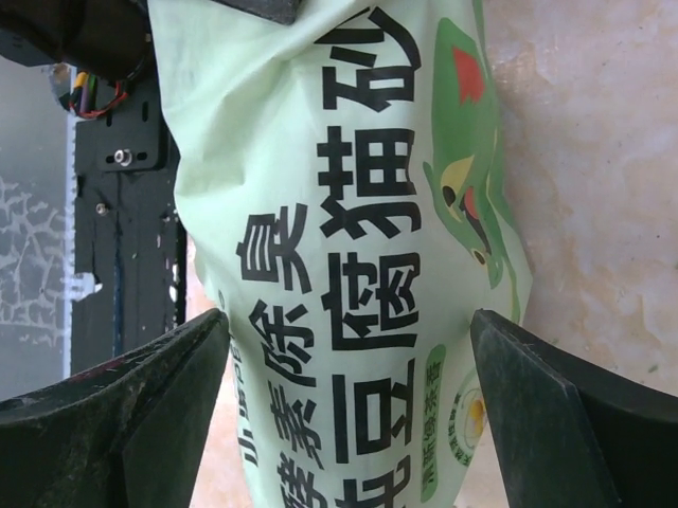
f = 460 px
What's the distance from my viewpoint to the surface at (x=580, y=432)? The camera is 7.8 cm from the surface at (x=580, y=432).
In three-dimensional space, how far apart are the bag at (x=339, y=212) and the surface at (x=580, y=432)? Best guess: 7.0 cm.
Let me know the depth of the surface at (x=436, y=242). Approximately 12.5 cm.
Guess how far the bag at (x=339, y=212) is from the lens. The depth is 11.4 cm.
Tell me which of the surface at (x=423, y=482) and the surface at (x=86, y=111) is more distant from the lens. The surface at (x=86, y=111).
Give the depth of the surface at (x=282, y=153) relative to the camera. The depth is 11.8 cm.
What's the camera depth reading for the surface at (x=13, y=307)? I'd say 44.5 cm.
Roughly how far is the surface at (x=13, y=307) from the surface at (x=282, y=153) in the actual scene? Just about 44.5 cm.
